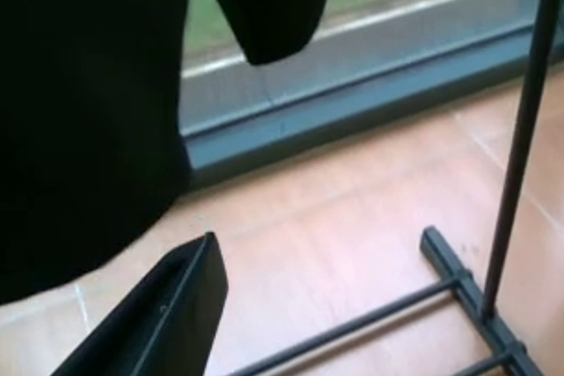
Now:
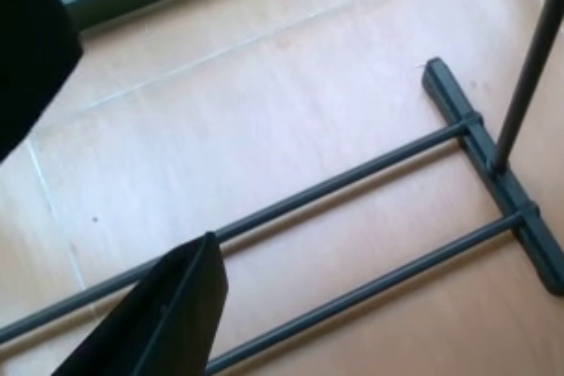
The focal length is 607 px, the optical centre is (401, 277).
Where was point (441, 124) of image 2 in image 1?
[436, 279]
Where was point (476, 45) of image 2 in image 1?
[465, 217]
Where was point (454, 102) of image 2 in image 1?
[447, 261]
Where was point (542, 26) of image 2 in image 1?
[508, 180]
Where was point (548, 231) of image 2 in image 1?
[535, 366]
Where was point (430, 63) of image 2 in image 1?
[426, 231]
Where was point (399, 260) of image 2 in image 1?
out of view
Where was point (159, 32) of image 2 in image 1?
[200, 213]
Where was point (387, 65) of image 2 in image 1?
[390, 235]
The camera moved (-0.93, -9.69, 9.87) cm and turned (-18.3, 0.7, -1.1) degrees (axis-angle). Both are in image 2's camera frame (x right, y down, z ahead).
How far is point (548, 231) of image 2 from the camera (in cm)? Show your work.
Same point in image 1: (535, 366)
Lens distortion: small
Corrected for the turn = (535, 366) rotated by (18.3, -0.7, 1.1) degrees = (528, 173)
Parallax in y = 173 - 231 = -58 px
Pixels from centre = 173 - 277 = -104 px
Depth = (focal length * move down - pixels from centre * move ahead) / parallax = (607 * (-9.69) - (-104) * 9.87) / (-58) = (-5881.83 - (-1026.48)) / (-58) = -4855.35 / (-58) = 83.7 cm
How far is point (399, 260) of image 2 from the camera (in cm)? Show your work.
Same point in image 1: out of view, so can't triangulate
Estimated depth: about 84.5 cm
